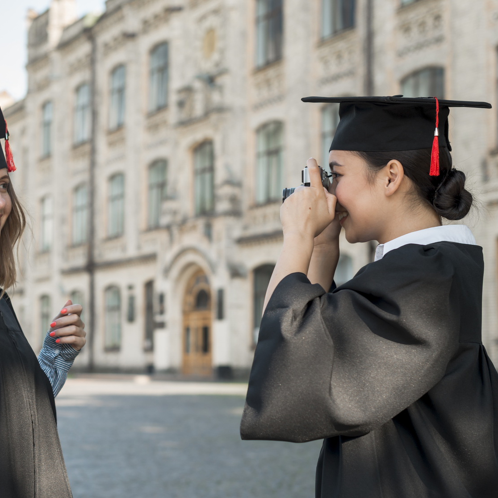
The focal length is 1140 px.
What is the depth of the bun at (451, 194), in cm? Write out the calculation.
Endpoints: (452, 167), (452, 220)
Actual span ≈ 8.8 cm
Span in pixels = 220 - 167 = 53 px
Depth = focal length × actual span / span in pixels = 1140 × 8.8 / 53 = 189.3 cm
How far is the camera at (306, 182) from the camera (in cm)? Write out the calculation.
Endpoints: (282, 191), (337, 174)
Actual span ≈ 9.7 cm
Span in pixels = √((337 - 282)² + (191 - 174)²) = 58 px
Depth = focal length × actual span / span in pixels = 1140 × 9.7 / 58 = 190.7 cm
